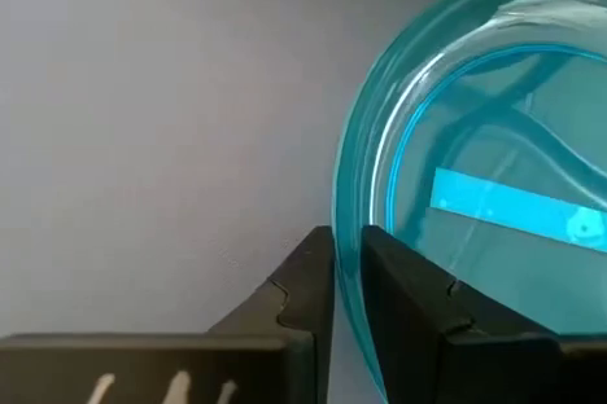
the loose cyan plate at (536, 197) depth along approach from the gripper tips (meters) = 0.022
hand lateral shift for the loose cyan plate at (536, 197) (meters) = right by 0.061
